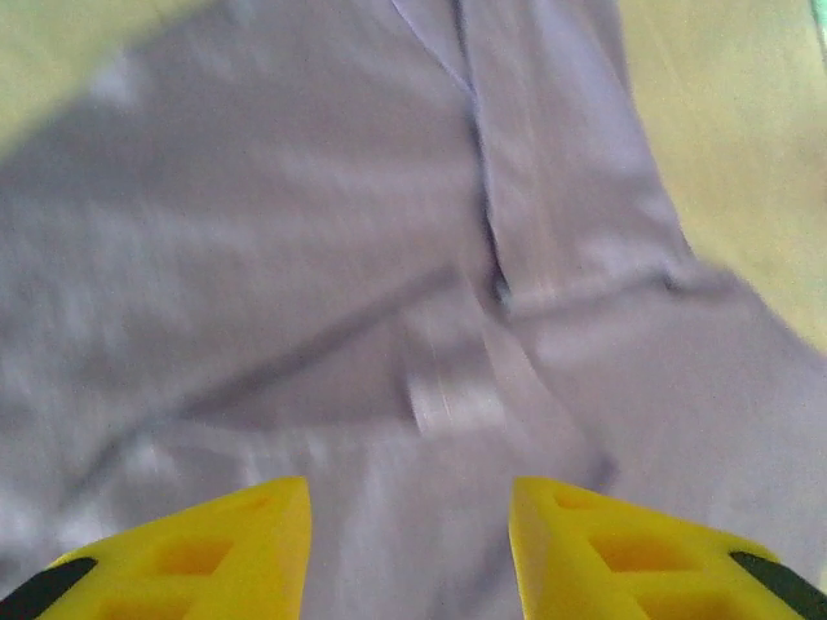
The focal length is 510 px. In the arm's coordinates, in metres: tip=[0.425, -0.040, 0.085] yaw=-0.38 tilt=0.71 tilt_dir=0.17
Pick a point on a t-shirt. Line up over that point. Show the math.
T-shirt: at (389, 258)
Spot straight below the gripper: (271, 415)
Error right in the picture ≈ 0.041 m
Error up in the picture ≈ 0.044 m
Picture right, in the arm's axes = (cos(yaw), sin(yaw)) = (cos(-0.38), sin(-0.38)) = (0.929, -0.371)
Picture up, in the arm's axes = (-sin(yaw), cos(yaw)) = (0.371, 0.929)
Move = error right · picture right + error up · picture up = 0.041 · (0.929, -0.371) + 0.044 · (0.371, 0.929) = (0.054, 0.026) m
Target = tip + move = (0.425, -0.040) + (0.054, 0.026) = (0.479, -0.014) m
Length of the move = √(0.054² + 0.026²) = 0.060 m
Lined up to begin with (within 0.02 m)? 0.060 ≥ 0.02, so no
